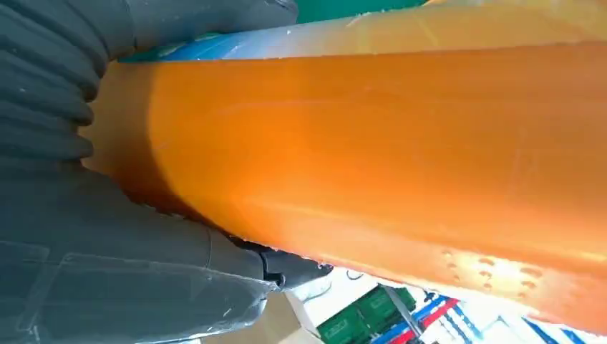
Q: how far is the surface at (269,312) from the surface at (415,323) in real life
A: 1.75 m
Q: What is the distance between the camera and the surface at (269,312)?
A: 0.66 m
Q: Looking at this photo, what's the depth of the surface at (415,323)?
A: 2.04 m
